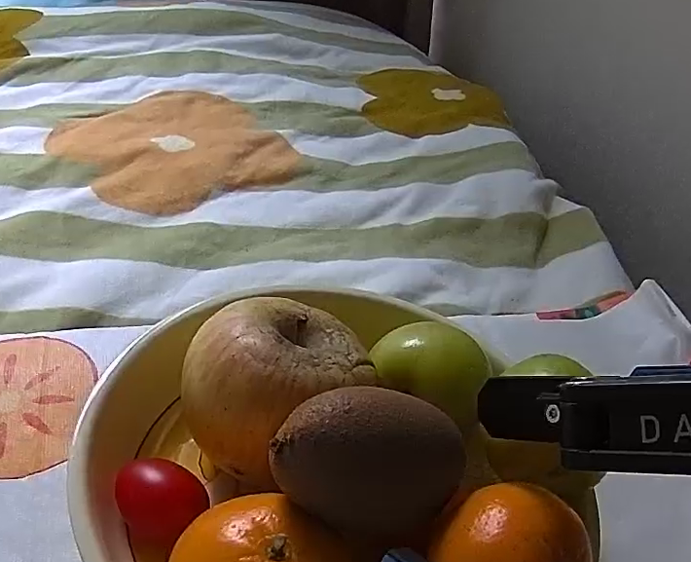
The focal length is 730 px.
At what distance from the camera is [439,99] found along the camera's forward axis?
40.54 inches

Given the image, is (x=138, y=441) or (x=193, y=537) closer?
(x=193, y=537)

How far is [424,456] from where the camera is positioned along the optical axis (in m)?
0.215

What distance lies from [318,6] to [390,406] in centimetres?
127.7

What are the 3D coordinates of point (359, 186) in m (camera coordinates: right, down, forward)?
(0.018, -0.109, 0.837)

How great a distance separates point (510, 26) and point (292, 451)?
1.189 metres

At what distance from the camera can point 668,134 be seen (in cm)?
93.4

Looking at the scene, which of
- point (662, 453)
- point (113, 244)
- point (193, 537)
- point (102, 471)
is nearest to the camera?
point (662, 453)

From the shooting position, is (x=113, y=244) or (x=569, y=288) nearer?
(x=113, y=244)

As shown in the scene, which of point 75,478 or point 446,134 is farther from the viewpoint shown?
point 446,134

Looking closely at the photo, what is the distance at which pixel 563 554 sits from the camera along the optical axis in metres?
0.200

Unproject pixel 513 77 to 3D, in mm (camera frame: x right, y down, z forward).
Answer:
(311, -364, 1246)

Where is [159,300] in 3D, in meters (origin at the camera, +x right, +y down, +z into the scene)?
(-0.164, 0.016, 0.628)

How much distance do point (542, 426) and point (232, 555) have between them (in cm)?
9.7

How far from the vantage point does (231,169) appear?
2.672ft

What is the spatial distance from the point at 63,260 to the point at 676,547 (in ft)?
1.822

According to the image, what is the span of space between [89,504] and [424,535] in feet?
0.364

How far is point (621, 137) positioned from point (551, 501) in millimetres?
929

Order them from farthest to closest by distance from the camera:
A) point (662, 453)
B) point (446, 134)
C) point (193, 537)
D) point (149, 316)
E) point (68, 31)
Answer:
point (68, 31), point (446, 134), point (149, 316), point (193, 537), point (662, 453)

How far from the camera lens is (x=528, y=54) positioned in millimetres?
1195

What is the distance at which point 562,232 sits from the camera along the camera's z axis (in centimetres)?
80.1

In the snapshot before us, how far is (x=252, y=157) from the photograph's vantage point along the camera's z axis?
33.27 inches

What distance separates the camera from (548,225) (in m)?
0.815
